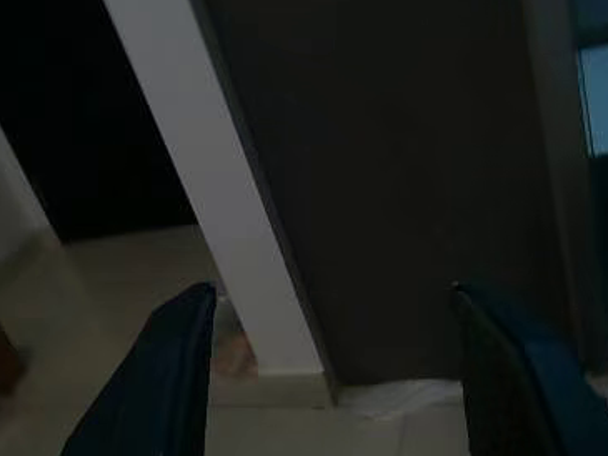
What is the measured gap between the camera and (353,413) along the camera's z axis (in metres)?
1.281

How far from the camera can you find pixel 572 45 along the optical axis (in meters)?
0.927

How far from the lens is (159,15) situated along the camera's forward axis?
40.00 inches

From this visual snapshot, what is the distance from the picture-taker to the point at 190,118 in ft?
3.601

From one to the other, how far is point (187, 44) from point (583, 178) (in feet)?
2.034

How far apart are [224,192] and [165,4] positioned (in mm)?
323

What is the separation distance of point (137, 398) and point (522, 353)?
0.048m

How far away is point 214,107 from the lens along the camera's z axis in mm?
1078

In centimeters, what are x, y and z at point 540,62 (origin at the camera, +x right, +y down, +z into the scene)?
(31.6, -22.3, 93.1)

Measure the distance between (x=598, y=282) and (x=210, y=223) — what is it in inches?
25.18

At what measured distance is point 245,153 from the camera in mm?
1106

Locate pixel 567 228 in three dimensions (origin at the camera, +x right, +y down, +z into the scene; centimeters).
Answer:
(39.2, 0.1, 104.6)

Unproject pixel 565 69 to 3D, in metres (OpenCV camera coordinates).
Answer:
(0.350, -0.215, 0.935)

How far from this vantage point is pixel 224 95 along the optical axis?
1.059 meters

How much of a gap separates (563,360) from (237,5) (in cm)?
97.0

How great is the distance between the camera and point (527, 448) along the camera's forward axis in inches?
3.20

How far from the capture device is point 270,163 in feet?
3.692
